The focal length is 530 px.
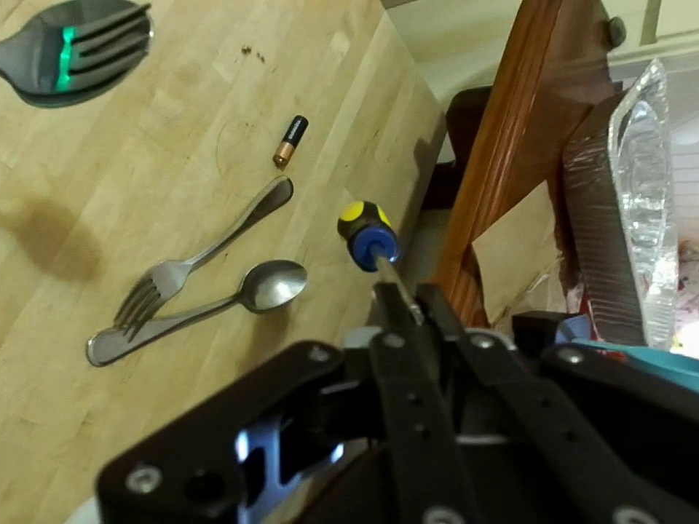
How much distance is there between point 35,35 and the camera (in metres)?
0.183

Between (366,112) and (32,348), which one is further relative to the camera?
(366,112)

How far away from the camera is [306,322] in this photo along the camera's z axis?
503 mm

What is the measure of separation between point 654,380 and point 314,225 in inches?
15.98

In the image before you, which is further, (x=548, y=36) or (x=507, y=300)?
(x=548, y=36)

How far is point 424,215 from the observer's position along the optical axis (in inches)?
26.22

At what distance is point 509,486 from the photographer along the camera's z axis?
88 mm

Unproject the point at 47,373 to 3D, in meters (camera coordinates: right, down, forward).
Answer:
(-0.185, 0.069, 0.315)

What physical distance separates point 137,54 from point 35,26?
0.137 feet

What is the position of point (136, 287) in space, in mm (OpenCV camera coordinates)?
(-147, 17, 358)

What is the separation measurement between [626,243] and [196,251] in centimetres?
41.0

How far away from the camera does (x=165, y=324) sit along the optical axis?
0.377 meters

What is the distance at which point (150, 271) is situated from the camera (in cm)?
36.5

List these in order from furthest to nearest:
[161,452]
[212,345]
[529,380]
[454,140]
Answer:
[454,140] → [212,345] → [529,380] → [161,452]

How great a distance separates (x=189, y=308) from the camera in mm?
397

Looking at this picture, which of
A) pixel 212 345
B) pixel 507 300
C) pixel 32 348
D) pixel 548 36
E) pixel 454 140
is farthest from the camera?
pixel 454 140

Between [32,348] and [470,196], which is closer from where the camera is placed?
[32,348]

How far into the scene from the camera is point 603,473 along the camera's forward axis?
80 millimetres

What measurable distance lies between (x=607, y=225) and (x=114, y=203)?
45.7 cm

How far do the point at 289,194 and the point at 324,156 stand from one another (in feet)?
0.211

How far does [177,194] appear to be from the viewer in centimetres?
38.6

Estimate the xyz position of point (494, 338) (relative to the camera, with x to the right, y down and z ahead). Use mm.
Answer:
(35, 19, 133)

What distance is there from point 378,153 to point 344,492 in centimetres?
52.4
